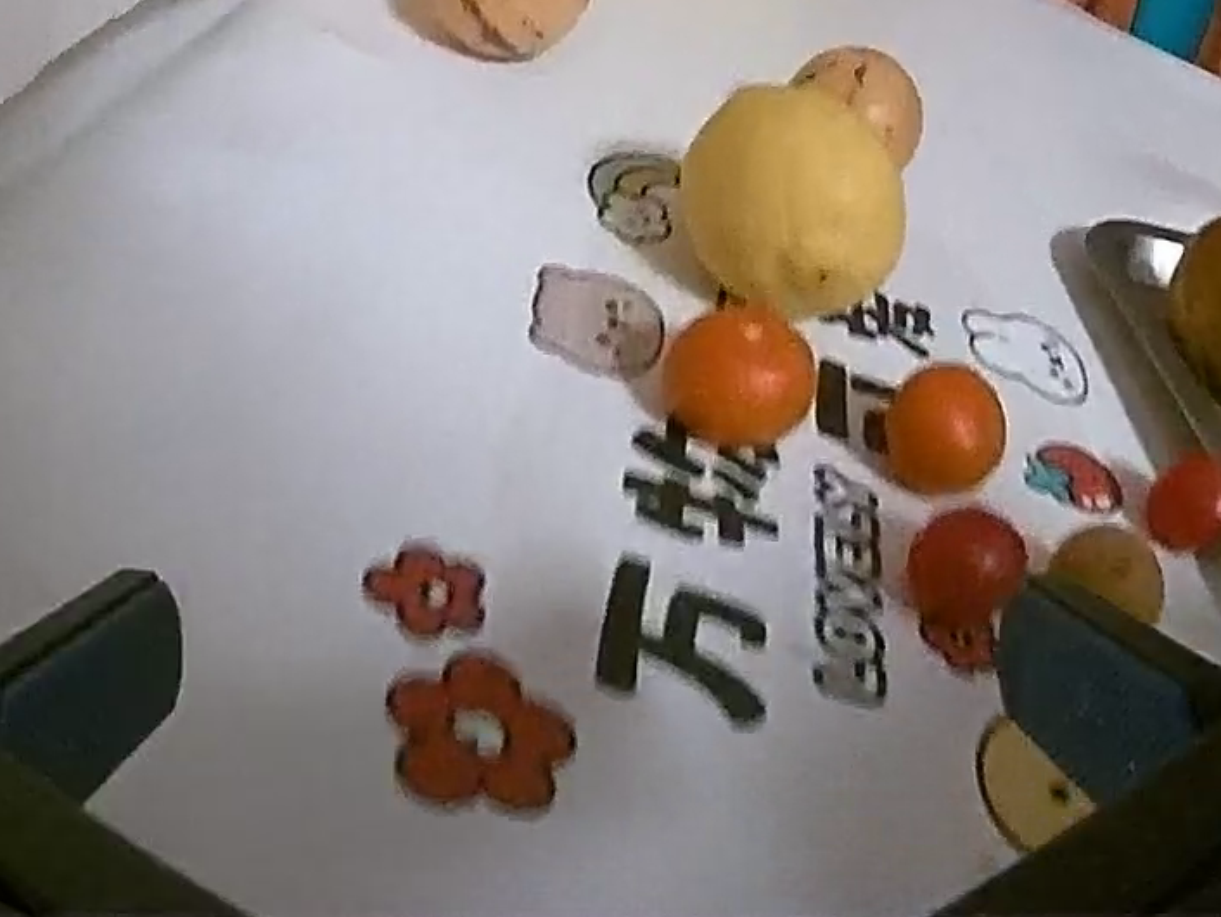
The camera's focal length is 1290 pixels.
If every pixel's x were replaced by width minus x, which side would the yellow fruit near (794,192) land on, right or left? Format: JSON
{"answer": "left"}
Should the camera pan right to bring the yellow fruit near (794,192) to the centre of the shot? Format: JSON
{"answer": "yes"}
